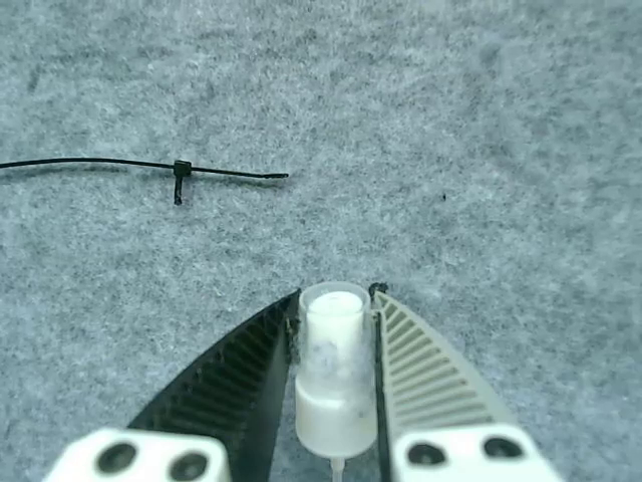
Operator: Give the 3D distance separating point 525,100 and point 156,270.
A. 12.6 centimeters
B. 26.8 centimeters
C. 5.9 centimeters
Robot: A. 12.6 centimeters
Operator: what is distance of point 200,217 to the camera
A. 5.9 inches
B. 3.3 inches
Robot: A. 5.9 inches
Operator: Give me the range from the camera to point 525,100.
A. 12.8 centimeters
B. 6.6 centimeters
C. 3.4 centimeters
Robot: A. 12.8 centimeters
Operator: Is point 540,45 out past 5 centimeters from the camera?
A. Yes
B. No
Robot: A. Yes
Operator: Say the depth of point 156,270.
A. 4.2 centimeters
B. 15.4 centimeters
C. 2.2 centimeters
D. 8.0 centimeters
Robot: B. 15.4 centimeters
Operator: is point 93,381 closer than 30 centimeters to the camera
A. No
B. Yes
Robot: B. Yes
